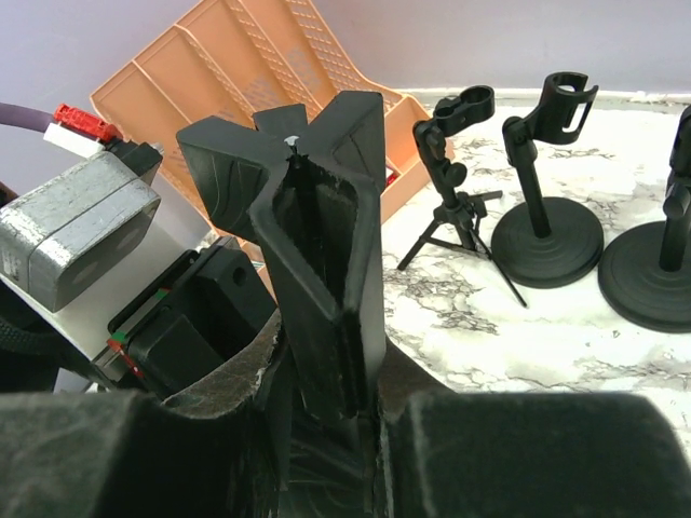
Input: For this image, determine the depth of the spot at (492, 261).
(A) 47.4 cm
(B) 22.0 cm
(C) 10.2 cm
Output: A
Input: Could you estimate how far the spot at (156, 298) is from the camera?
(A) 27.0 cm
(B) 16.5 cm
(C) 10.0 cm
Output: B
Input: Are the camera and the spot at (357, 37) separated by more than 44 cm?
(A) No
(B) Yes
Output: B
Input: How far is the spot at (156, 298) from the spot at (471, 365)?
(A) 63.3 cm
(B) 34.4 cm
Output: B
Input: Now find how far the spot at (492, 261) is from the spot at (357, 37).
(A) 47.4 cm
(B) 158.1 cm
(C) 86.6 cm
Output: A
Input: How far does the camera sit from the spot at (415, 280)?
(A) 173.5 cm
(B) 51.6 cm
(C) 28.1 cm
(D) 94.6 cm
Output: B
